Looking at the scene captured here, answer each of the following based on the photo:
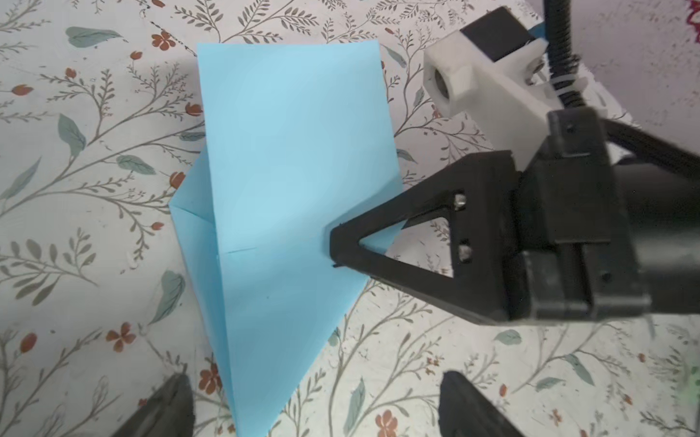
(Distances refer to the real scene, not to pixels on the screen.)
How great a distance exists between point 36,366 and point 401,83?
32.0cm

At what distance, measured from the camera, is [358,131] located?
18.8cm

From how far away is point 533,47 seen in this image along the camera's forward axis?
163 millimetres

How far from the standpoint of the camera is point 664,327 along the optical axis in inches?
13.10

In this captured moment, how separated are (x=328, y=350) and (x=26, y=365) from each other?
0.487 feet

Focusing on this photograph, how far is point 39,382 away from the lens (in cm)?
13.9

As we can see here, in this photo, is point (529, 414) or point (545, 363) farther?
point (545, 363)

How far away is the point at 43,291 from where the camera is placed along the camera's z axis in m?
0.15

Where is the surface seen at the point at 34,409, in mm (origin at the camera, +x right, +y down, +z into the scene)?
(-141, 81, 135)

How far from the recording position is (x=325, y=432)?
0.598 feet

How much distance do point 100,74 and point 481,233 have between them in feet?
0.81

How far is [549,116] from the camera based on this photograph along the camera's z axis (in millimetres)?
119

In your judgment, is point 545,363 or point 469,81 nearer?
point 469,81

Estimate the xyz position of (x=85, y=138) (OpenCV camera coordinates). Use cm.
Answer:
(-16.1, -4.6, 18.1)

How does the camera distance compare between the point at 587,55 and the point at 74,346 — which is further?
the point at 587,55

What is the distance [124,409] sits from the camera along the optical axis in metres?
0.15

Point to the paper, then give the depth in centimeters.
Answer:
[285, 170], 17.2 centimeters

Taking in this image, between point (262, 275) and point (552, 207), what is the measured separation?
127 mm
